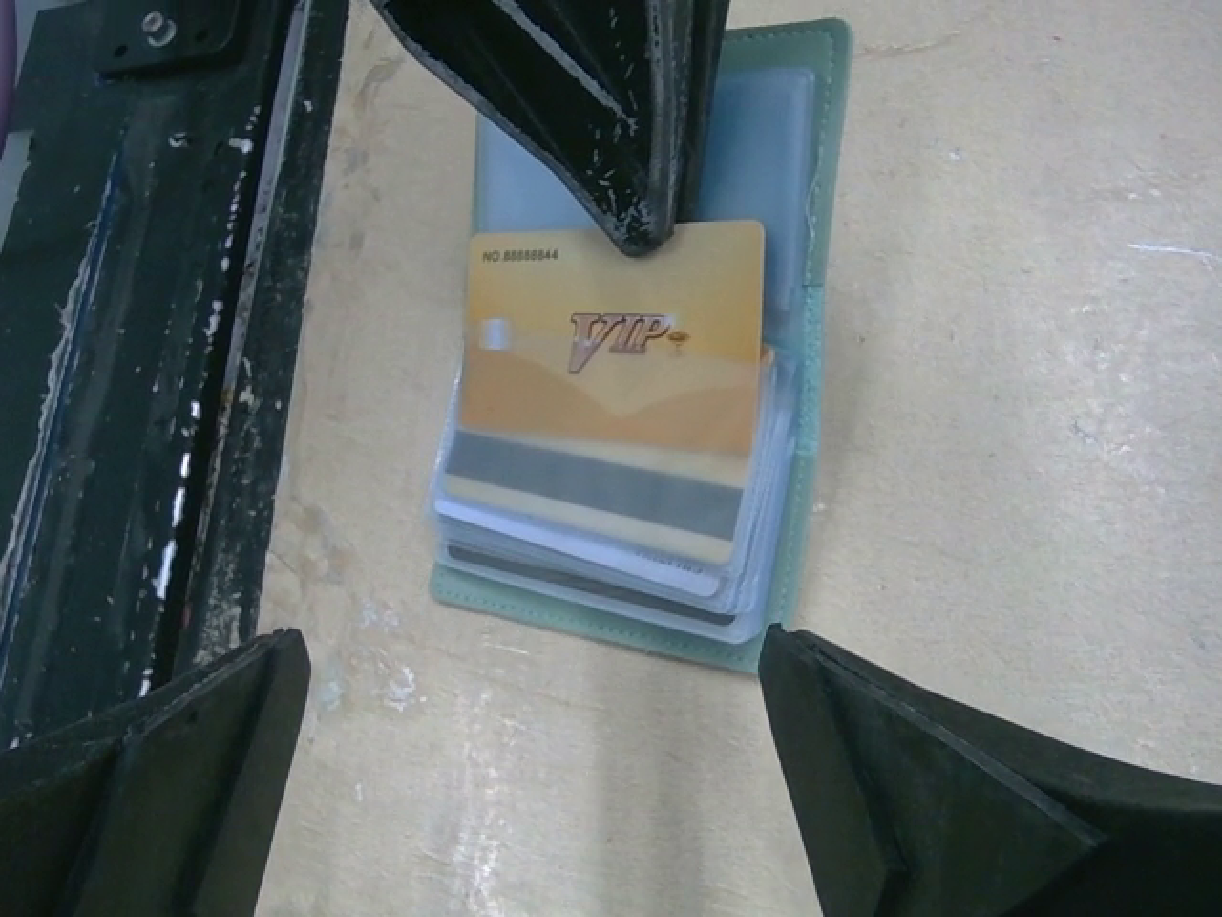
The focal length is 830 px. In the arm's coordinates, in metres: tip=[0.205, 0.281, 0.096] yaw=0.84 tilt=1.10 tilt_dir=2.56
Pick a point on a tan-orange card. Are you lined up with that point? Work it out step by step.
Tan-orange card: pixel (619, 365)
Where the gripper would land if lowered straight down: (622, 705)
Offset right in the image ≈ 0.011 m
Offset up in the image ≈ 0.079 m
Image right, in the arm's axes = (cos(yaw), sin(yaw)) = (cos(0.84), sin(0.84)) = (0.667, 0.745)
Image up, in the arm's axes = (-sin(yaw), cos(yaw)) = (-0.745, 0.667)
Move = offset right × image right + offset up × image up = 0.011 × (0.667, 0.745) + 0.079 × (-0.745, 0.667) = (-0.052, 0.061) m
Goal = tip + move = (0.205, 0.281) + (-0.052, 0.061) = (0.153, 0.342) m
Length of the move = √((-0.052)² + 0.061²) = 0.080 m
Lined up (within 0.02 m)? 0.080 ≥ 0.02, so no
